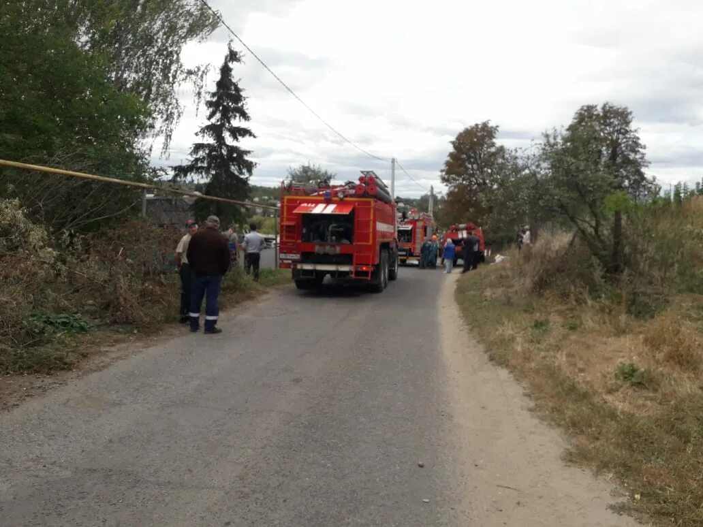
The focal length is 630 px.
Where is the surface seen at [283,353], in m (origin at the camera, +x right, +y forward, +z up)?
(-0.90, 8.39, -1.19)

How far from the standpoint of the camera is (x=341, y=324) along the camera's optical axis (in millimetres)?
11047

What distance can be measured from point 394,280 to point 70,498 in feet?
55.9

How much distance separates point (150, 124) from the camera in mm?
18938

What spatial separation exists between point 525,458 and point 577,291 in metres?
7.20

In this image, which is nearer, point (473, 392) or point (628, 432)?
point (628, 432)

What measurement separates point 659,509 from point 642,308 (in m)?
6.78

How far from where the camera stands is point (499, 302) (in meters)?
13.2

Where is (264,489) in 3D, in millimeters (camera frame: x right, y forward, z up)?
(-569, 4141, -1480)

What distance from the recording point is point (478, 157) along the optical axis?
44.0 metres

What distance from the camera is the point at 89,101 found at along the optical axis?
14203 millimetres

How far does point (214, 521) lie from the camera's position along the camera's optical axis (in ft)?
12.1

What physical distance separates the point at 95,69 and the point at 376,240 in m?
7.59

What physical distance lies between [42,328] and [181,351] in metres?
1.65

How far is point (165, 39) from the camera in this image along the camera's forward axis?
25.8m

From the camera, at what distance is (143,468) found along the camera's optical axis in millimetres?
4371

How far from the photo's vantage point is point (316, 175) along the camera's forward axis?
65562 mm

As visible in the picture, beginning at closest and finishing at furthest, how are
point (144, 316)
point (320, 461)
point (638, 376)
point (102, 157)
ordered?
point (320, 461) → point (638, 376) → point (144, 316) → point (102, 157)

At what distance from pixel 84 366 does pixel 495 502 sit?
4871mm

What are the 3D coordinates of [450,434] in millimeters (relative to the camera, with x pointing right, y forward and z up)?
(851, 5426, -1471)

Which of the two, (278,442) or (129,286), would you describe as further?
(129,286)

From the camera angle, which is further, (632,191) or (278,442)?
(632,191)

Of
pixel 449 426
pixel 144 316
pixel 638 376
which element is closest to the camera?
pixel 449 426
